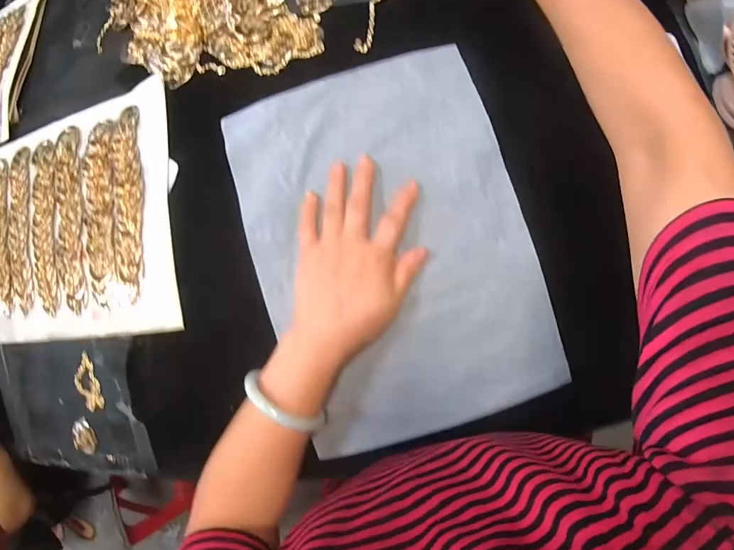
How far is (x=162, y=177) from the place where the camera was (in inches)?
15.88

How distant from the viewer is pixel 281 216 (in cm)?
40.0

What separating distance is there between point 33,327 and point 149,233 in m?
0.23

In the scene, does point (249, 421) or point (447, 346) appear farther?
point (447, 346)

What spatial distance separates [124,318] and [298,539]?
284 mm

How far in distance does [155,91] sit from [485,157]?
35.8 centimetres

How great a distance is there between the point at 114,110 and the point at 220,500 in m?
0.43

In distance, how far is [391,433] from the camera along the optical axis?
38.1cm

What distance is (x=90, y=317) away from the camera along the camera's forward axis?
0.42 meters

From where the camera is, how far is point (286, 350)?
1.164 feet

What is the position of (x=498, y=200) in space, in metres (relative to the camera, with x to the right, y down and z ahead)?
(0.121, -0.068, 0.385)

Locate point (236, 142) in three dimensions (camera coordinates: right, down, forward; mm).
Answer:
(-131, -131, 410)

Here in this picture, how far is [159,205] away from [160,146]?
0.207 ft

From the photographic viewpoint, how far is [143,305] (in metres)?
0.41

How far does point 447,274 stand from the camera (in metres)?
0.39

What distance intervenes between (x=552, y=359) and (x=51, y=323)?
0.56 m

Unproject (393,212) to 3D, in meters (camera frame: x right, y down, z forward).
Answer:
(0.023, -0.055, 0.378)

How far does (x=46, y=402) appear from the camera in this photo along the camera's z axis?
1.411 ft

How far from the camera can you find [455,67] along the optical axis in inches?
15.22
